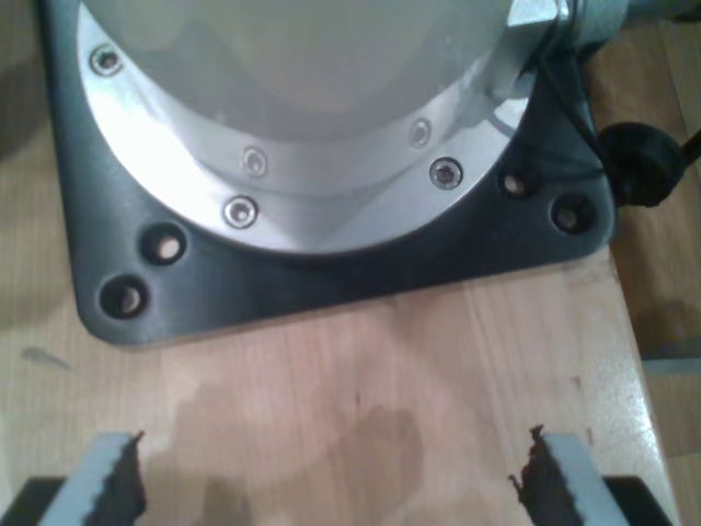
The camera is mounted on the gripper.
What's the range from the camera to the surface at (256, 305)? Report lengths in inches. Around 7.0 in.
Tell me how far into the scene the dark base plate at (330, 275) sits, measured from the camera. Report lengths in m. Approximately 0.180 m.
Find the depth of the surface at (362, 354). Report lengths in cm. Depth: 18.2 cm.
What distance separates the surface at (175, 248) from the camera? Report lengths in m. I'd estimate 0.184 m.
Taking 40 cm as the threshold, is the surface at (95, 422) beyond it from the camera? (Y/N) N.
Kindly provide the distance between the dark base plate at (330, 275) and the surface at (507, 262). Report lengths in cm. I'd say 4.8 cm.
